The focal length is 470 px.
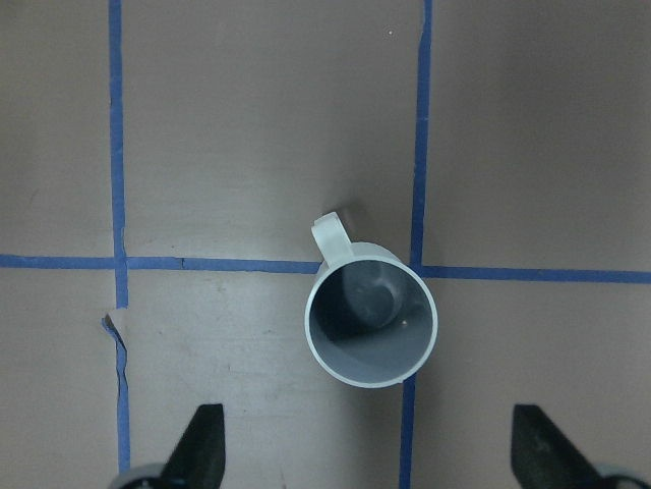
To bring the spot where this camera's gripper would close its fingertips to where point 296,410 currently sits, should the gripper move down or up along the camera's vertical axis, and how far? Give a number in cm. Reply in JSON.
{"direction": "down", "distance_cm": 8.0}

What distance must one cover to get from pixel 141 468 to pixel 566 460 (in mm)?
384

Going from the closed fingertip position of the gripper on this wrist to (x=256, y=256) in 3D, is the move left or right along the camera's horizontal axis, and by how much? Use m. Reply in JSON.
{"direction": "left", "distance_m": 0.070}

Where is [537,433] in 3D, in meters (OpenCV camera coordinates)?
(0.057, 0.051, 0.128)

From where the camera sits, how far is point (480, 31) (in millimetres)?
361

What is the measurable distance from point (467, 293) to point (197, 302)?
0.722 feet

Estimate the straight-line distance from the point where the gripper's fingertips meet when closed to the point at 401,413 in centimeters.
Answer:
25.6

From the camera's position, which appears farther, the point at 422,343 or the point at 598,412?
the point at 598,412

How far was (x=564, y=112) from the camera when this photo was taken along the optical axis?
36.8 centimetres

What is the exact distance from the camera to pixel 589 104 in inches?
14.46

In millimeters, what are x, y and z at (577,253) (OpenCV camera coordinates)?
(201, 5, 381)

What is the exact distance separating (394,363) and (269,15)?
0.272 metres

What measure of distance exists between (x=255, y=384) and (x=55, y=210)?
214mm

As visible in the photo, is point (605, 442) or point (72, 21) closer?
point (72, 21)

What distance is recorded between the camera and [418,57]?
14.30 inches

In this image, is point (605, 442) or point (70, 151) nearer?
point (70, 151)

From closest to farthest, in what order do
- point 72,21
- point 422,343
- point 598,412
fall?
1. point 422,343
2. point 72,21
3. point 598,412

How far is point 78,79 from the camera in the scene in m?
0.364

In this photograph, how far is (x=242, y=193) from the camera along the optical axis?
1.230 ft

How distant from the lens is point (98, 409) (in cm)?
39.6

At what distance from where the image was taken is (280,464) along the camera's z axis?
40.3cm

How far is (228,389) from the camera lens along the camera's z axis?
15.53 inches

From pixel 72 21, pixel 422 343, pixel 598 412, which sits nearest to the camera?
pixel 422 343

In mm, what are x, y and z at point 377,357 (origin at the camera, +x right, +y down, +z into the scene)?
(35, 78, 333)

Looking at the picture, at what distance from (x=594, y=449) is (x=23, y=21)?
57.7cm

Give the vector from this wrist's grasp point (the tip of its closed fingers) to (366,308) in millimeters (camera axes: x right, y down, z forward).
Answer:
(19, -7, 222)

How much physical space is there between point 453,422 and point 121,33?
410 mm
